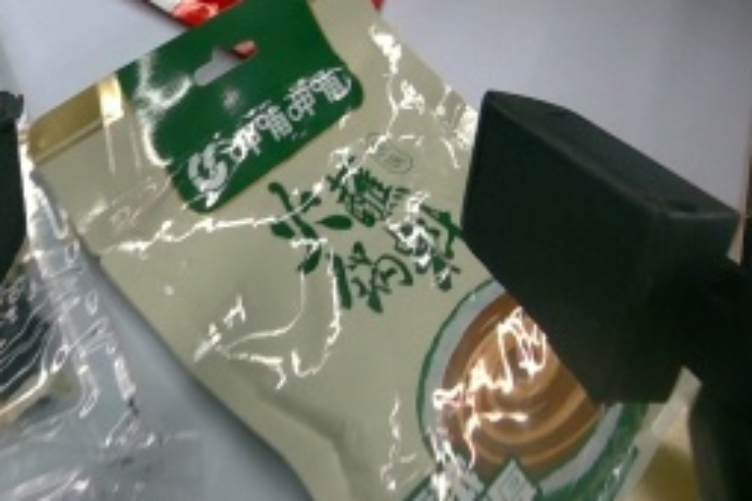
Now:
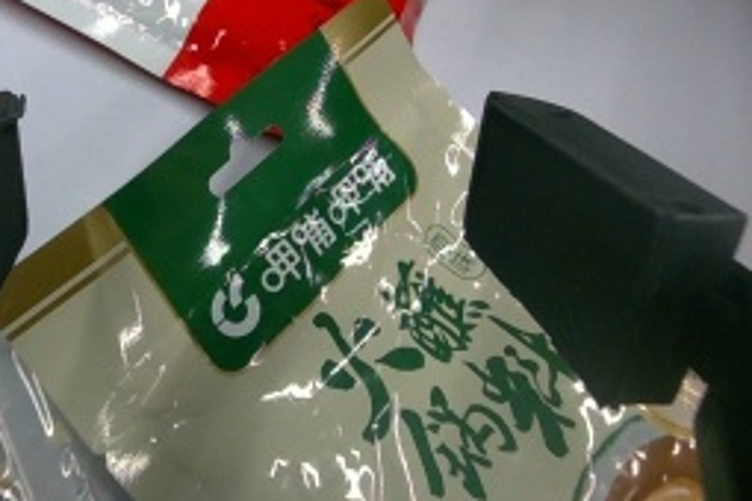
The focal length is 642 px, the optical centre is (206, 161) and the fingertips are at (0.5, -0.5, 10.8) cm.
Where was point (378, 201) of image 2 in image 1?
[330, 108]
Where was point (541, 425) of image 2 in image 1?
[434, 270]
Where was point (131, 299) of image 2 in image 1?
[129, 148]
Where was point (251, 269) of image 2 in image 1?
[221, 142]
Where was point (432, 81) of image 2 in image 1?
[388, 28]
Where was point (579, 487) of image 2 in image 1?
[455, 310]
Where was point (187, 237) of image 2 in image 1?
[172, 111]
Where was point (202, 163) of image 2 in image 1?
[188, 59]
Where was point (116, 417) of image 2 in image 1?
[110, 230]
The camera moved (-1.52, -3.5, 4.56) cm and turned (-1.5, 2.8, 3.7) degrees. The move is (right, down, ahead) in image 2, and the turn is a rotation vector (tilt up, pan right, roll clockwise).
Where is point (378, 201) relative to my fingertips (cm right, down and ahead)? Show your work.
Match in image 1: (330, 108)
Lens distortion: small
Without the rotation = (330, 108) rotated by (1.5, -2.8, -3.7) degrees = (294, 85)
Parallax in y = 85 - 201 = -116 px
Pixels from centre = 85 - 161 = -76 px
Depth = (focal length * move down - pixels from centre * move ahead) / parallax = (642 * (-3.5) - (-76) * 4.56) / (-116) = (-2247 - (-346.56)) / (-116) = -1900.44 / (-116) = 16.4 cm
Right of the camera = (x - centre x) * depth / focal length = (378 - 206) * 16.4 / 642 = 4.4 cm
Down from the camera = (y - centre y) * depth / focal length = (201 - 161) * 16.4 / 642 = 1.0 cm
Offset = (right, down, depth) - fingertips = (4.4, 1.0, 16.4) - (0.5, -0.5, 10.8) = (3.9, 1.5, 5.6) cm
Would closing now pinch that exact spot? no
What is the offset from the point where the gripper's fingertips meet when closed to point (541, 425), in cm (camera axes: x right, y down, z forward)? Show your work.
Match in image 1: (434, 270)
Lens distortion: small
Without the rotation = (434, 270) rotated by (1.5, -2.8, -3.7) degrees = (404, 238)
Parallax in y = 238 - 425 = -187 px
Pixels from centre = 238 - 161 = 77 px
Depth = (focal length * move down - pixels from centre * move ahead) / parallax = (642 * (-3.5) - 77 * 4.56) / (-187) = (-2247 - 351.12) / (-187) = -2598.12 / (-187) = 13.9 cm
Right of the camera = (x - centre x) * depth / focal length = (541 - 206) * 13.9 / 642 = 7.3 cm
Down from the camera = (y - centre y) * depth / focal length = (425 - 161) * 13.9 / 642 = 5.7 cm
Offset = (right, down, depth) - fingertips = (7.3, 5.7, 13.9) - (0.5, -0.5, 10.8) = (6.8, 6.2, 3.1) cm
Would closing now pinch that exact spot? no
